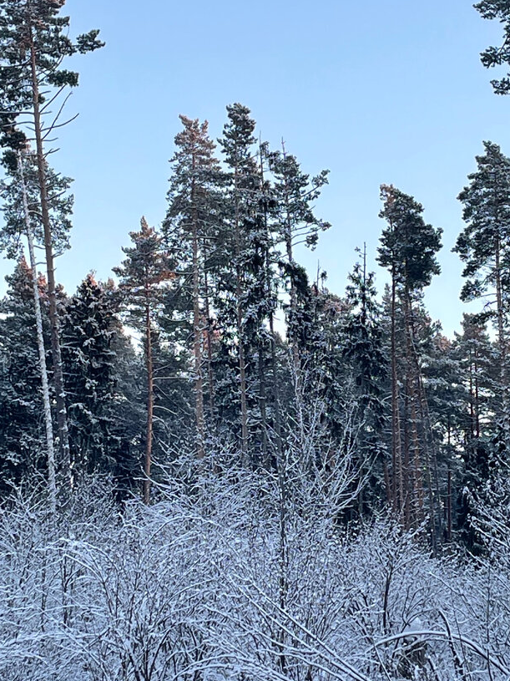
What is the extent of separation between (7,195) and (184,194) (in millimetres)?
6787

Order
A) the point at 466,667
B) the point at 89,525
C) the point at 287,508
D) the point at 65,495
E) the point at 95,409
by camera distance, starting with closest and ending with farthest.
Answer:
the point at 466,667 < the point at 287,508 < the point at 89,525 < the point at 65,495 < the point at 95,409

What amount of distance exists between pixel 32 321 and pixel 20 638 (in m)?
26.8

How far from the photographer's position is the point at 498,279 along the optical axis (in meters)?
26.9

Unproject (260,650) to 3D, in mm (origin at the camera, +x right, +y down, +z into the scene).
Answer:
(42, 2297, 4941)

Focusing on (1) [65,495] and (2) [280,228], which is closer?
(1) [65,495]

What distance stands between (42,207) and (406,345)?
17283 millimetres

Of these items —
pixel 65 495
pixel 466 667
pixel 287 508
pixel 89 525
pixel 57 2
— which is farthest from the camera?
pixel 57 2

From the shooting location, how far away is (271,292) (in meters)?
25.0

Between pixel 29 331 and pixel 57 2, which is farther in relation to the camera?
pixel 29 331

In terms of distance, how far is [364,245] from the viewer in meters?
29.0

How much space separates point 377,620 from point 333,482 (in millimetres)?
1609

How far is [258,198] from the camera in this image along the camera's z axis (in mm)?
25273

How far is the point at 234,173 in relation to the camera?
28667mm

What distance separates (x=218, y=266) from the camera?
97.0ft

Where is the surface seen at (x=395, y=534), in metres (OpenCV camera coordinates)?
(2.20, 3.04, 10.46)

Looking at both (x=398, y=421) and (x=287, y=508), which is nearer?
(x=287, y=508)

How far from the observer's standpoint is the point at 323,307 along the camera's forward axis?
110 feet

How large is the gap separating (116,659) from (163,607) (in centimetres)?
84

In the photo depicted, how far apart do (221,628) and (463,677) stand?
7.82ft

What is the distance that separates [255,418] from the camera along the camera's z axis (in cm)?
2733

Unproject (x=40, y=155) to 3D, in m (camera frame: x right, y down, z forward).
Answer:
(-6.12, -5.26, 20.23)

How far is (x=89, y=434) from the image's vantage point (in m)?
32.3
